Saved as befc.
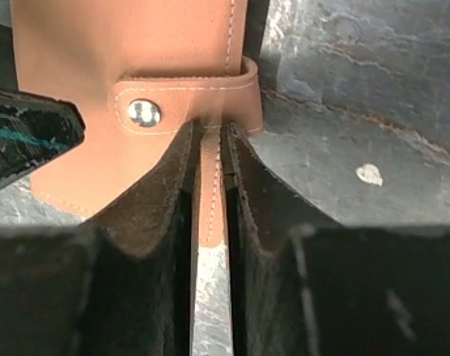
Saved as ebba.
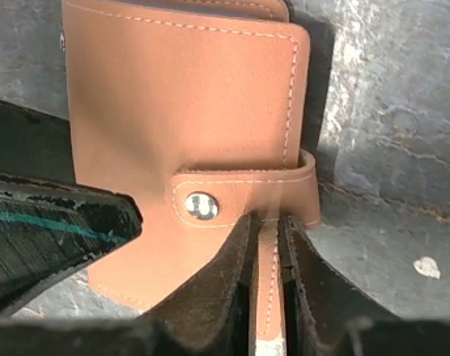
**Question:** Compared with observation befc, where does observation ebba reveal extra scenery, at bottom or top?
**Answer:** top

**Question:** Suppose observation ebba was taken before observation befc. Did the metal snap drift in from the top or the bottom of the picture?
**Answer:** the bottom

